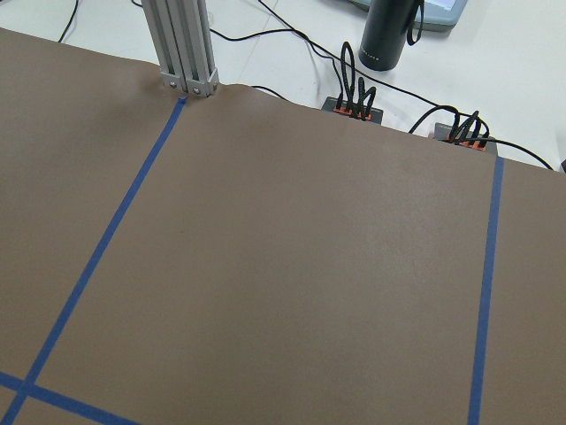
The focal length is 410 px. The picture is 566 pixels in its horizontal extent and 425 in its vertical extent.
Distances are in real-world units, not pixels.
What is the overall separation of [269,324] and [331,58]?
1.658 feet

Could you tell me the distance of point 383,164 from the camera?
0.491 meters

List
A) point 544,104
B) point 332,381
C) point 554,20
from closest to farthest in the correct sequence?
point 332,381
point 544,104
point 554,20

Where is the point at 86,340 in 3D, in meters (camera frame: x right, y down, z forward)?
(-0.188, 0.123, 0.389)

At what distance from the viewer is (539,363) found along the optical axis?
390mm

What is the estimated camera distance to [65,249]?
0.431 m

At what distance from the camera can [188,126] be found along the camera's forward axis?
0.509 meters

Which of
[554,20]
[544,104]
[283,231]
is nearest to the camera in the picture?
[283,231]

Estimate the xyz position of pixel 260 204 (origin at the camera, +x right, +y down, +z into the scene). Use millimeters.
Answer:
(-26, -7, 461)

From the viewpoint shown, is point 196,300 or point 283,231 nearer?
point 196,300

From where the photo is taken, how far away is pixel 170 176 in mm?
475

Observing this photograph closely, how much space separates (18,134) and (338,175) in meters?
0.393

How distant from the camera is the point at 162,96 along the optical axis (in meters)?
0.530

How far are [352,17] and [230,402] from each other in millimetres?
697

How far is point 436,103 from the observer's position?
2.225ft

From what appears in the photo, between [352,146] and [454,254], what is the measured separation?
0.172 meters

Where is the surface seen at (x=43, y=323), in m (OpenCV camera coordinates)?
(-0.232, 0.109, 0.395)

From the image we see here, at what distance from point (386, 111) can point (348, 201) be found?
26.8 centimetres

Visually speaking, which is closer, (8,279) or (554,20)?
(8,279)

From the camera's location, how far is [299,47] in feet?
2.398

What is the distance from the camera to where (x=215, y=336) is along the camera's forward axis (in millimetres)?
393

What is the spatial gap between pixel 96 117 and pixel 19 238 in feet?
0.568
